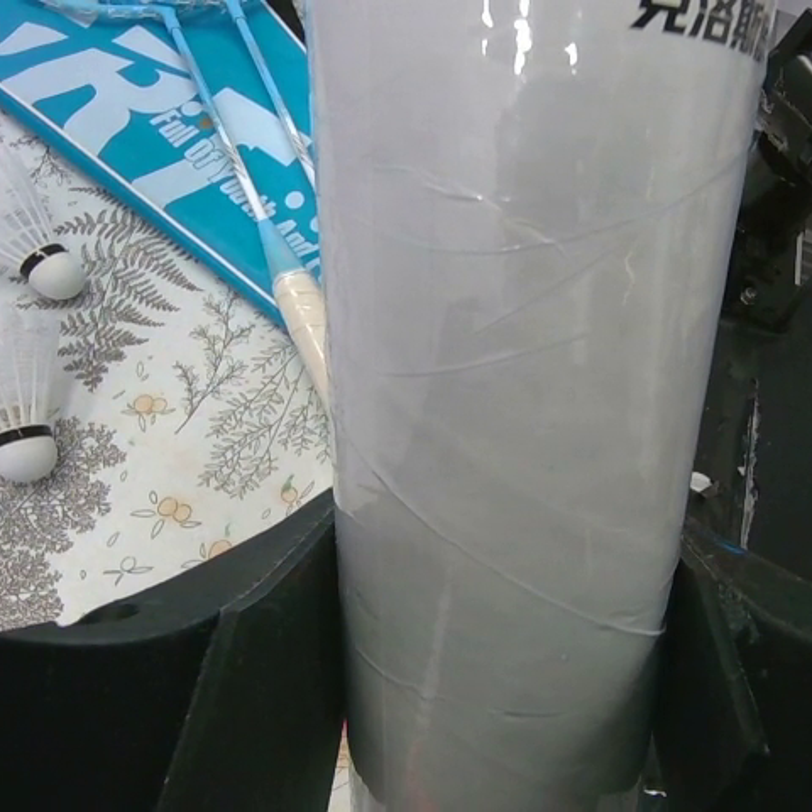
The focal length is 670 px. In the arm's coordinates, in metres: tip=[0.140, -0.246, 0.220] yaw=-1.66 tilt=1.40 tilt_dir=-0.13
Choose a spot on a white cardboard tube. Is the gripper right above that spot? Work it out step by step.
White cardboard tube: pixel (518, 339)
Where the gripper would land: (498, 492)
Error right in the picture ≈ -0.012 m, after correcting for the viewing angle (in raw pixels, the point is right of the landing spot)
Error up in the picture ≈ -0.014 m, after correcting for the viewing angle (in raw pixels, the point is above the landing spot)
Picture right, in the arm's axes = (cos(yaw), sin(yaw)) = (cos(-1.66), sin(-1.66)) = (-0.089, -0.996)
Picture up, in the arm's axes = (-sin(yaw), cos(yaw)) = (0.996, -0.089)
Move = error right × picture right + error up × picture up = -0.012 × (-0.089, -0.996) + (-0.014) × (0.996, -0.089) = (-0.013, 0.013) m
New position = tip + move = (0.140, -0.246) + (-0.013, 0.013) = (0.127, -0.233) m
Distance to move = √((-0.013)² + 0.013²) = 0.018 m
Lined up (within 0.02 m)? 0.018 < 0.02, so yes
